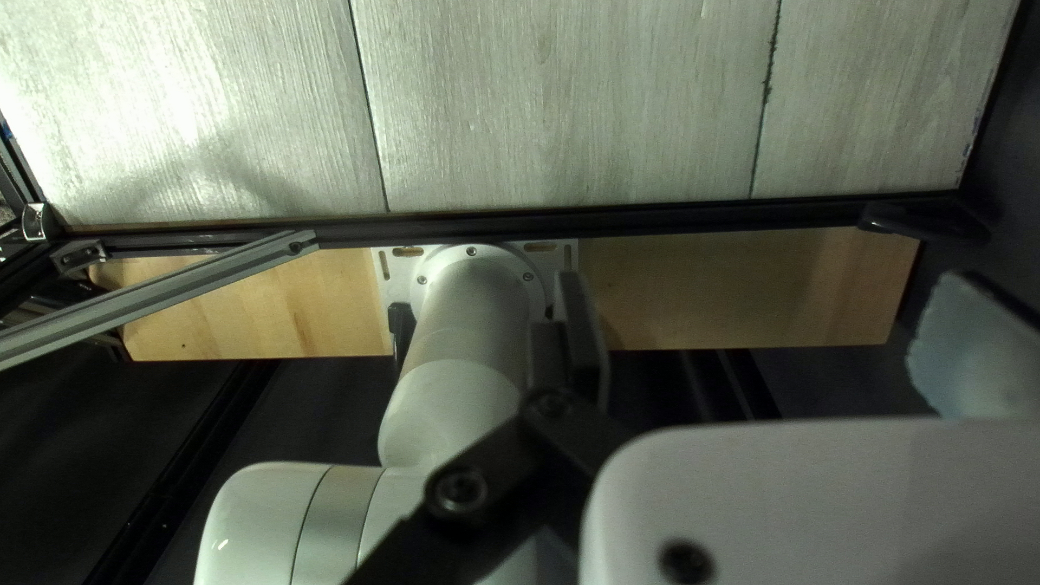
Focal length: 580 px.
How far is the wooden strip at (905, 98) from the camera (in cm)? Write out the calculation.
True span ≈ 15.6 cm
Edges: (768, 98), (986, 98)
Span in the image = 986 - 768 = 218 px
Distance = focal length * true span / span in the image = 580 * 15.6 / 218 = 41.5 cm
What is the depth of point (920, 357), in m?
0.149
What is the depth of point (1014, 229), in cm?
42.5
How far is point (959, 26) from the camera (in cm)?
40.0
